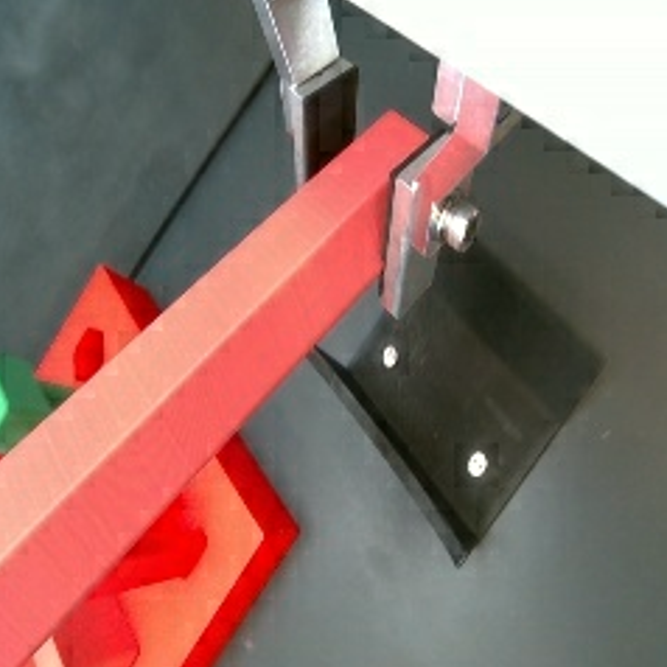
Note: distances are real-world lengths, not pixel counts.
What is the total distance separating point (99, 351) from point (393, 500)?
0.856 ft

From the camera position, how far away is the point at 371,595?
28.2 centimetres

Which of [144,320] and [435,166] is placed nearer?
[435,166]

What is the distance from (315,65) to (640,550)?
247 millimetres

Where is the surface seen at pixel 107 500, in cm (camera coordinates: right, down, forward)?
(-5.4, 3.0, 10.4)

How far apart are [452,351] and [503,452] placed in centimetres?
5.6

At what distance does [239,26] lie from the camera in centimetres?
37.9

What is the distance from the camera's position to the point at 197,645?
10.80 inches

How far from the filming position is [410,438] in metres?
0.283

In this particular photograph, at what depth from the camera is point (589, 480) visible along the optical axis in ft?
0.813

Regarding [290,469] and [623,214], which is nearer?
[623,214]

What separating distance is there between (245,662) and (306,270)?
265 millimetres

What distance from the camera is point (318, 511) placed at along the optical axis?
0.306 metres

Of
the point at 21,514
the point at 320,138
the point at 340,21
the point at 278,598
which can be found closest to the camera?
the point at 21,514

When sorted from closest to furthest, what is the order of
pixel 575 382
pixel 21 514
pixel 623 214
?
pixel 21 514, pixel 575 382, pixel 623 214

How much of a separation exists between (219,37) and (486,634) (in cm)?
39.4

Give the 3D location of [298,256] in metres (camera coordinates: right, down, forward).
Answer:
(-0.010, -0.016, 0.125)

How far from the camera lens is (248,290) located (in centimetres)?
12.1

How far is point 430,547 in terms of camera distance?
27.4cm

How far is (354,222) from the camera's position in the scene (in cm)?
13.3

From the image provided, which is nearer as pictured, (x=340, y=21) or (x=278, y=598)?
(x=278, y=598)

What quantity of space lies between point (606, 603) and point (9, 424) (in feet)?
1.062

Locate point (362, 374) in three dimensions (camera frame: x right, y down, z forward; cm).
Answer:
(2.0, 2.1, 30.4)
